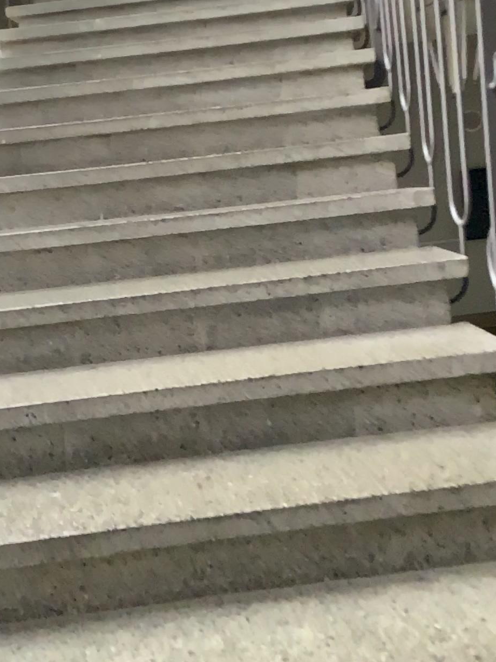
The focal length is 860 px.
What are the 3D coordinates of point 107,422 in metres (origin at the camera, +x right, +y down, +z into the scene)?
(-0.29, 0.19, 1.77)

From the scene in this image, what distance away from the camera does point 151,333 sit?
2.06m

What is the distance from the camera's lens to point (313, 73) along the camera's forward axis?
306cm

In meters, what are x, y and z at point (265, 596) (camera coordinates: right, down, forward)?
(0.03, 0.46, 1.51)

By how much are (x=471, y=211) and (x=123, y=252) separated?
0.94 m

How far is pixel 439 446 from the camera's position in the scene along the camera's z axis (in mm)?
1691

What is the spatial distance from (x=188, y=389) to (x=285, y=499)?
1.15 feet

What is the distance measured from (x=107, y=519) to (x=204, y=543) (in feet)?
0.58

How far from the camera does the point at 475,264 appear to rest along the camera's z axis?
2.03m

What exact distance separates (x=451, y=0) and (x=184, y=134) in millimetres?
1096

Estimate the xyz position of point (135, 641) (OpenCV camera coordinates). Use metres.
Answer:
(-0.18, 0.50, 1.41)

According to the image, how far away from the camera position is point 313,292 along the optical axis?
2.06 m

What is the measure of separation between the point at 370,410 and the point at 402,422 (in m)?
0.07

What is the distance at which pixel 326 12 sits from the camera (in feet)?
11.6

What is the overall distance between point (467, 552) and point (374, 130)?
5.30ft

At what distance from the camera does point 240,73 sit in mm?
3166

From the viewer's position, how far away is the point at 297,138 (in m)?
2.76

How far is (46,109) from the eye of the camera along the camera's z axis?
303 cm
